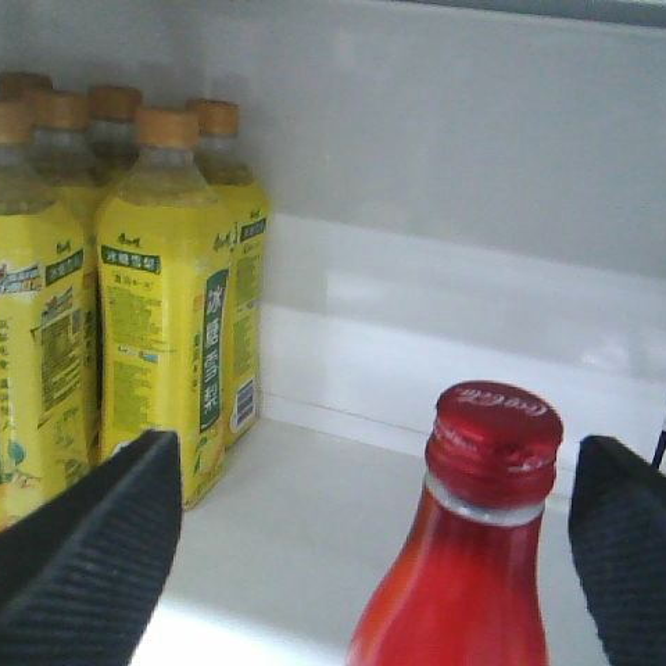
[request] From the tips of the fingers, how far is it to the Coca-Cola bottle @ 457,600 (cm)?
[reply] The Coca-Cola bottle @ 457,600 is located 4.8 cm from the end effector's fingertips.
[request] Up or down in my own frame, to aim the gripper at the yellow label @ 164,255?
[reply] For pointing at the yellow label @ 164,255, the required vertical shift in gripper coordinates is down.
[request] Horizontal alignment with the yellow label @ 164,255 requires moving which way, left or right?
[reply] To grasp the yellow label @ 164,255, the jaws have to slide left.
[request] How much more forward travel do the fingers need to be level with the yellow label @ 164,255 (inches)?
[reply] Counting only the direction the gripper points, the yellow label @ 164,255 is ahead of the jaw tips by 8.6 in.
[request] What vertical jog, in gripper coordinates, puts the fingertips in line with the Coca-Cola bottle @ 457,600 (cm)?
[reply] The TCP, moving up or down in the gripper frame to center on the Coca-Cola bottle @ 457,600, needs to go 4.2 cm down.
